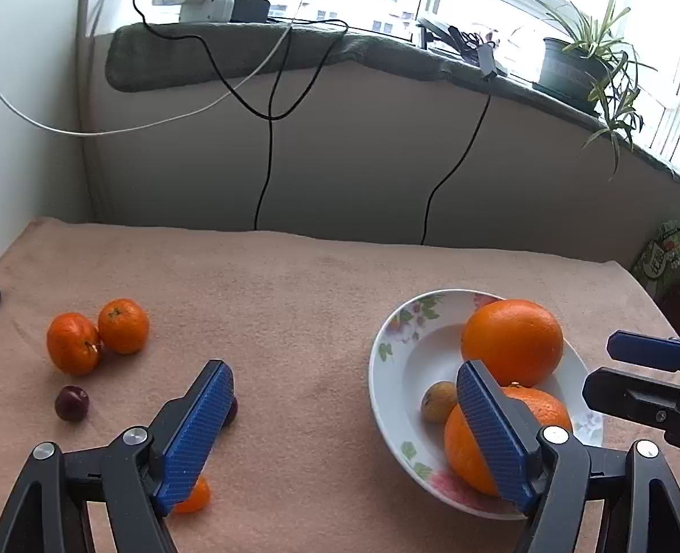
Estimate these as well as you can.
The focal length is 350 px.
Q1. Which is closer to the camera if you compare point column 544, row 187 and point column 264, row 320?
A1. point column 264, row 320

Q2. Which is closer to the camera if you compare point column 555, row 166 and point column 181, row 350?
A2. point column 181, row 350

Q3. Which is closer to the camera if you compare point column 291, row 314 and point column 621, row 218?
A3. point column 291, row 314

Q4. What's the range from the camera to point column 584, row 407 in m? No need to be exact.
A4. 0.20

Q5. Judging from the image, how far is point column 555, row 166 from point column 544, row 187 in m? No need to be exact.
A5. 0.04

